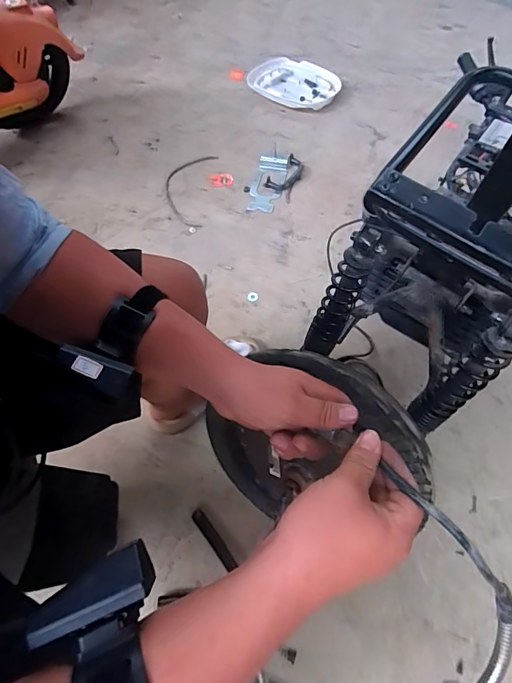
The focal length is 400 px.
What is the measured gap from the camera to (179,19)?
5.712ft

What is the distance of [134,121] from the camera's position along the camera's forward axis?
140.1cm

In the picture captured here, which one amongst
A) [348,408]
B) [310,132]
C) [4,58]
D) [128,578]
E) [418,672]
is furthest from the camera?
[310,132]

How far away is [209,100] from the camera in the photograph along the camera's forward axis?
1.457 meters

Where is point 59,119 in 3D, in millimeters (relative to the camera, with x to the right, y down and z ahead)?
(-719, -829, 1418)

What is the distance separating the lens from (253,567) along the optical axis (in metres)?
0.270

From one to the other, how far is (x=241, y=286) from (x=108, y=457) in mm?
510

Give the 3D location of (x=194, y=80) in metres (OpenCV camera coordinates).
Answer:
(-0.251, -1.079, 1.539)

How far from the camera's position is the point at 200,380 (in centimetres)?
37.5

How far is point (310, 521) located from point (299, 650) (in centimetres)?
58.7

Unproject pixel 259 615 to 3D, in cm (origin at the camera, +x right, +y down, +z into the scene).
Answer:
(0.3, 15.6, 25.3)

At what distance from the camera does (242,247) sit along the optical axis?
1122 mm

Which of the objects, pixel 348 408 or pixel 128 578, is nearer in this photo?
pixel 128 578

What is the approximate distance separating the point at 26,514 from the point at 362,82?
65.87 inches

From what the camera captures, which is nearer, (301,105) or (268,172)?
(268,172)

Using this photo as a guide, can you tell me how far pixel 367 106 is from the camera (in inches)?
55.27

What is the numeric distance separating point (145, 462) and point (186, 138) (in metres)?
1.087

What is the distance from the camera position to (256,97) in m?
1.449

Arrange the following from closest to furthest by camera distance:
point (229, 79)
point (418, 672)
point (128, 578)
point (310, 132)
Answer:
1. point (128, 578)
2. point (418, 672)
3. point (310, 132)
4. point (229, 79)

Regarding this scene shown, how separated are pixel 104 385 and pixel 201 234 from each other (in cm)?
88.6

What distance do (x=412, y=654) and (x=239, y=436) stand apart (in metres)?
0.455

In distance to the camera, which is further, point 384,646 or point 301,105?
point 301,105

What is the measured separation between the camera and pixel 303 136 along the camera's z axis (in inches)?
53.25
